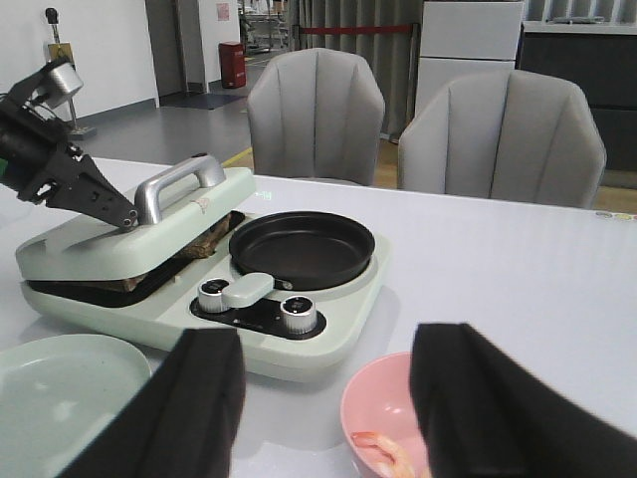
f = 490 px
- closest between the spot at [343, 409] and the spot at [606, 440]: the spot at [606, 440]
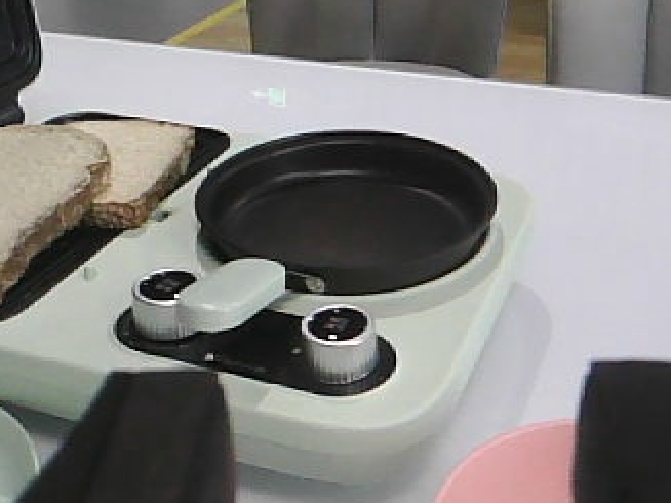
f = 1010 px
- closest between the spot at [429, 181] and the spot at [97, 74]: the spot at [429, 181]
